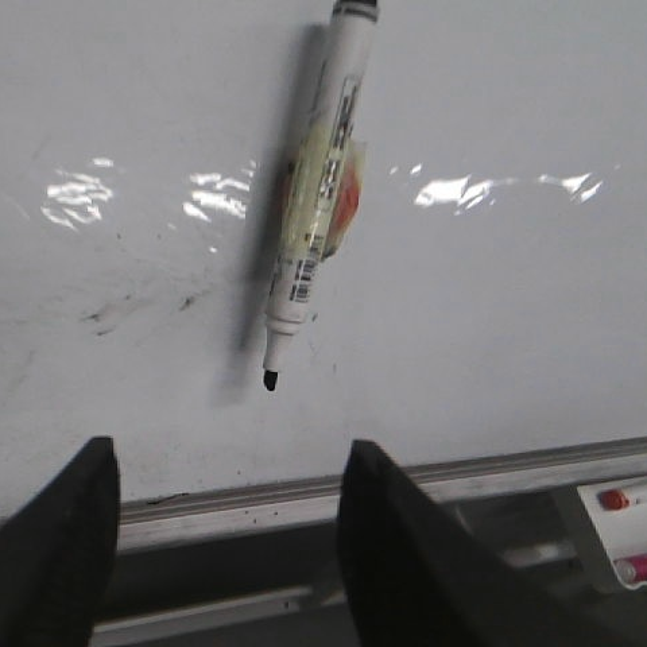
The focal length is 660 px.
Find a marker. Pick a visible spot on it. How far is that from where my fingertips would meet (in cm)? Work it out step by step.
Where the fingertips would meet: pixel (233, 485), depth ≈ 11.6 cm
Marker: pixel (320, 167), depth ≈ 21.3 cm
Forward = object depth − fingertip depth = 21.3 − 11.6 = 9.7 cm
Right of the fingertips ≈ 2.8 cm
Down from the fingertips ≈ -7.4 cm
Straight-line distance = √(forward² + right² + down²) = √(9.7² + 2.8² + (-7.4)²) = 12.5 cm
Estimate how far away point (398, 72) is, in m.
0.24
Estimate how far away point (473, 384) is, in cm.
28.3
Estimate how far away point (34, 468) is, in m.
0.22
